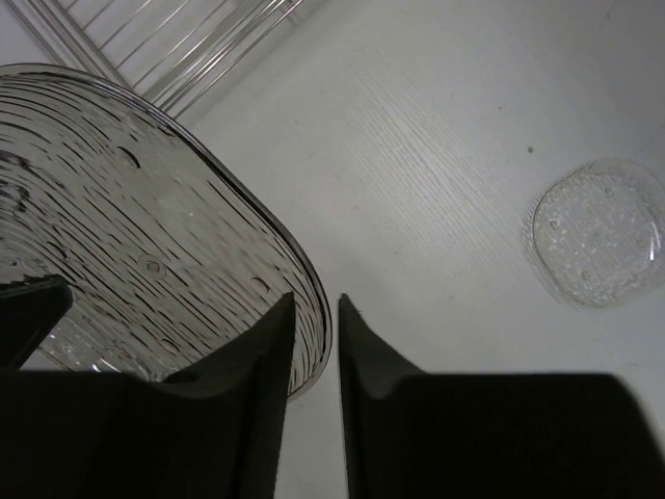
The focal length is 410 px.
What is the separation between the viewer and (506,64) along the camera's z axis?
435 millimetres

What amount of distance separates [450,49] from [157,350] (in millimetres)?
425

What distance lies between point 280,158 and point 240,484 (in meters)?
0.419

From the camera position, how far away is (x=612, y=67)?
0.426 meters

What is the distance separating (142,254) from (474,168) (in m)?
0.373

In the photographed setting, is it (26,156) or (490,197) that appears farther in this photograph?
(490,197)

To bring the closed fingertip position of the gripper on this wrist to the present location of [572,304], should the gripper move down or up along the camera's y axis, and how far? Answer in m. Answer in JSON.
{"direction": "down", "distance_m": 0.035}

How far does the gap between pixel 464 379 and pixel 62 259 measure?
0.183 m

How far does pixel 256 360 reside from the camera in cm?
8.5

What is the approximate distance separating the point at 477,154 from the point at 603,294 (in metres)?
0.201

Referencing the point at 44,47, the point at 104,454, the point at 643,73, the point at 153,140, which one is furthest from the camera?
the point at 44,47

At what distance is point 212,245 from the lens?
5.86 inches

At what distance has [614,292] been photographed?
16.90 inches

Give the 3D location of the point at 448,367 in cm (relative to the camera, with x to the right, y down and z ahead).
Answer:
(12.7, 12.2, 44.5)

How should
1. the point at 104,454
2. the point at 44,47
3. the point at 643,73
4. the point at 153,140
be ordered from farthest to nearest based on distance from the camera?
1. the point at 44,47
2. the point at 643,73
3. the point at 153,140
4. the point at 104,454

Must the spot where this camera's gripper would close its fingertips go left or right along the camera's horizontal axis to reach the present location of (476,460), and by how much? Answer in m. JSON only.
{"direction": "right", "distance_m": 0.017}

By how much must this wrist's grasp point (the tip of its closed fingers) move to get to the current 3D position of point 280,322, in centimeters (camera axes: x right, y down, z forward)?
(-0.8, 0.2, -3.6)

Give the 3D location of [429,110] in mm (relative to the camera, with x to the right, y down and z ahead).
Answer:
(106, -158, 443)

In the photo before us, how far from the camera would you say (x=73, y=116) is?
132 mm

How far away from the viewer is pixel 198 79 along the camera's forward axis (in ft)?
1.523

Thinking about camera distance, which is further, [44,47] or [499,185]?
[44,47]

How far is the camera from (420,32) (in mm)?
443

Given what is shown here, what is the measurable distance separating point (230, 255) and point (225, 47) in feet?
1.315

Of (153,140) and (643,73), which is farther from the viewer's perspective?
(643,73)

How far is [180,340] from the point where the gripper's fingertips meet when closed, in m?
0.072

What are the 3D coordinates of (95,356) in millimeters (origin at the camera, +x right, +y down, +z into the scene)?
(-109, 46, 184)

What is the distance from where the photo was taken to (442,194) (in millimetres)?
443
